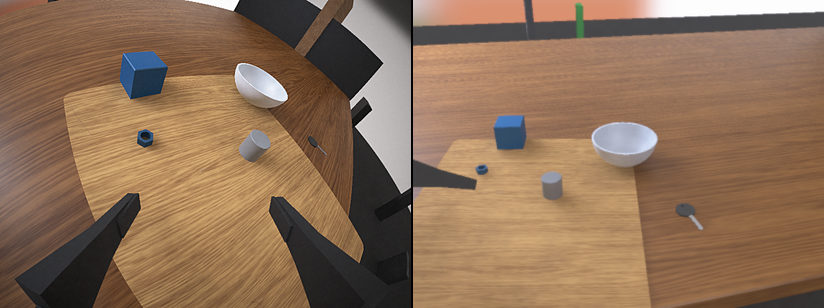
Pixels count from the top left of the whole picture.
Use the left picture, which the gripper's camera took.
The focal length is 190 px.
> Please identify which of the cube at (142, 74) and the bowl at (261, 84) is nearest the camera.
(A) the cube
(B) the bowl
(A) the cube
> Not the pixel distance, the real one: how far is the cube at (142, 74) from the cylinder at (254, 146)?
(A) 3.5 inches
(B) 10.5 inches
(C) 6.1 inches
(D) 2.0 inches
(C) 6.1 inches
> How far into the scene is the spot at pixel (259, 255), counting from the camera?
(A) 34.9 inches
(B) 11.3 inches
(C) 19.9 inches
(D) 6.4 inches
(D) 6.4 inches
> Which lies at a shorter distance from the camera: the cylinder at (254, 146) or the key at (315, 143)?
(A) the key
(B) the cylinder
(B) the cylinder
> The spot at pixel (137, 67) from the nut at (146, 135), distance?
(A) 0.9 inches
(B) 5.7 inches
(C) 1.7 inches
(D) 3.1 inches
(D) 3.1 inches
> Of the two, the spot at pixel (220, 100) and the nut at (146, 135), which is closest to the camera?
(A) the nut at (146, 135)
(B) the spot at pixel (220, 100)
(A) the nut at (146, 135)
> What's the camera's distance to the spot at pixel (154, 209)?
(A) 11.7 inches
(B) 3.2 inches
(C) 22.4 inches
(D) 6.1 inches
(D) 6.1 inches
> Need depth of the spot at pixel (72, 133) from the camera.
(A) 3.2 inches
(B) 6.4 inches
(B) 6.4 inches
